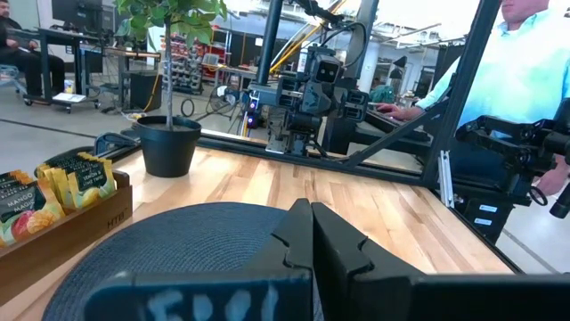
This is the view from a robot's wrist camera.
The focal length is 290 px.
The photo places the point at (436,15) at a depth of 297 centimeters.
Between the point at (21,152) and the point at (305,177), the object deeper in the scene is the point at (21,152).
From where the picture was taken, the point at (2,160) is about 186 centimeters away.
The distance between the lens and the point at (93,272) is 27 centimeters.
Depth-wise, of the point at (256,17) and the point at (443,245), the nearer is the point at (443,245).
